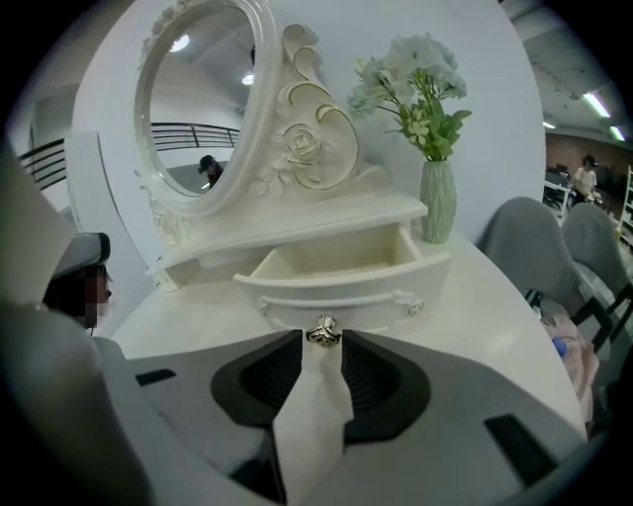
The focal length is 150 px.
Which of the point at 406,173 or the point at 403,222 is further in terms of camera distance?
the point at 406,173

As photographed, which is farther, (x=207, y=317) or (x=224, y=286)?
(x=224, y=286)

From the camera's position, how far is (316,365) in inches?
4.63

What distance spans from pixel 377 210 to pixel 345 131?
0.148 meters

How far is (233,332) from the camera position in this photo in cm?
17.3

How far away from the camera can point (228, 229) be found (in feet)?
0.953

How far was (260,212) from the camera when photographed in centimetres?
28.8

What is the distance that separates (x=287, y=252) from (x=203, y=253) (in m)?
0.163

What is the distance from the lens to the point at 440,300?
0.436 ft

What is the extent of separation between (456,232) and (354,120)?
0.262 meters

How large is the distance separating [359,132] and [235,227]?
0.933 ft

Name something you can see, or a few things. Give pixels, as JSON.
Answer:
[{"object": "small metal knob", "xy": [323, 332]}, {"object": "mirror", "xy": [199, 99]}]

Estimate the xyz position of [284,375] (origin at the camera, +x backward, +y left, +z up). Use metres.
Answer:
(-0.077, 0.021, -0.075)

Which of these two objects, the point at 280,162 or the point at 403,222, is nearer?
the point at 403,222

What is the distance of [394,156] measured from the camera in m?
0.207

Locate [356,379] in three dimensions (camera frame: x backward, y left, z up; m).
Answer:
(-0.078, -0.024, -0.080)

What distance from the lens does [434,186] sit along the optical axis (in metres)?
0.164

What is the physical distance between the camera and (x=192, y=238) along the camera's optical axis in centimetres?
34.9
